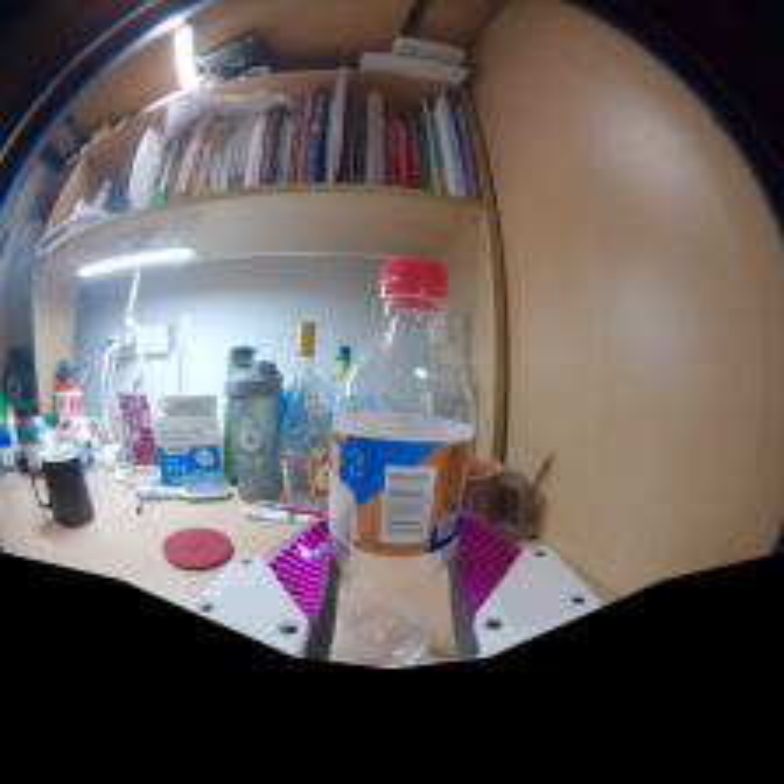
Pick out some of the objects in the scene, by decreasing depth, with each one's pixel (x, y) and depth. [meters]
blue and white box: [187, 435]; 0.444 m
book: [404, 162]; 0.421 m
gray shaker bottle: [253, 386]; 0.419 m
brown mug: [495, 495]; 0.350 m
red round coaster: [190, 547]; 0.258 m

